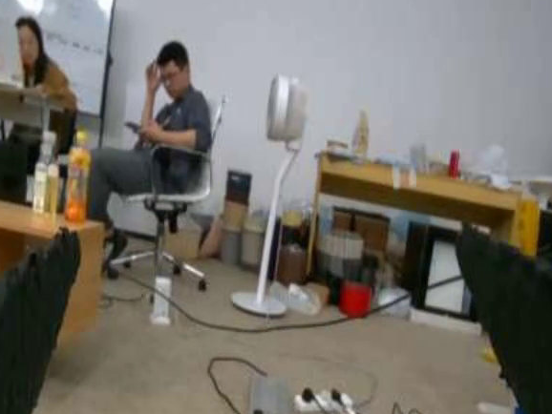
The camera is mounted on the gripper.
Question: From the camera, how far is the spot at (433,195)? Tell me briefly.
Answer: 11.3 feet or so.

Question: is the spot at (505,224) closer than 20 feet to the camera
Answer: Yes

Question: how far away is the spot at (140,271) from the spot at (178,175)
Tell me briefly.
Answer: 1.9 feet or so.

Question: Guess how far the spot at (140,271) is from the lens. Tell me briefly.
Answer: Approximately 9.5 feet.

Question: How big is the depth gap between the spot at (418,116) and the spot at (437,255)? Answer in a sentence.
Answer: The gap is 3.5 feet.

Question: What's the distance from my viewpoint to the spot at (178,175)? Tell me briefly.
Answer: Estimated at 8.7 feet.

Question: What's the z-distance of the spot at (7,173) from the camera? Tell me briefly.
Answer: Close to 4.9 feet.

